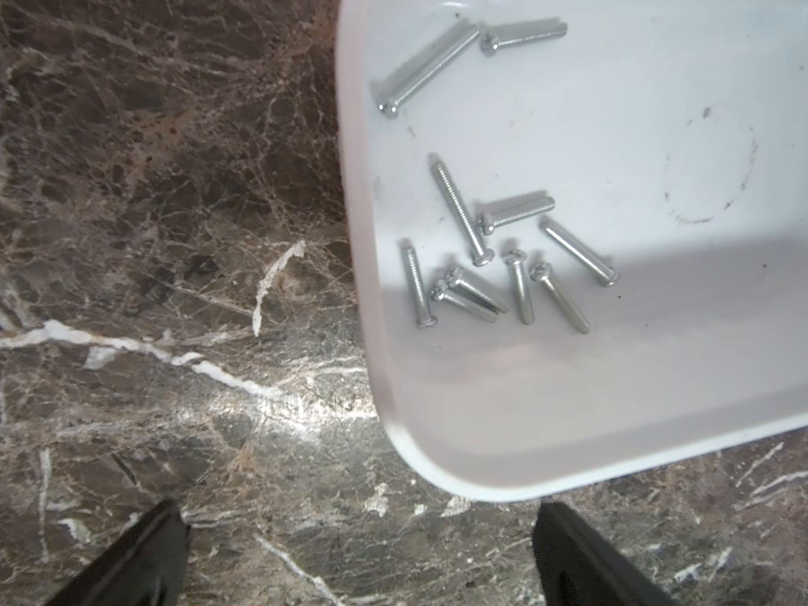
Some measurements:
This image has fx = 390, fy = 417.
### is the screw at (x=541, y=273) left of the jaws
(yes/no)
no

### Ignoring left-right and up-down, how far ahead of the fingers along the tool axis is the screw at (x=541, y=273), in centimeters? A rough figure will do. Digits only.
9

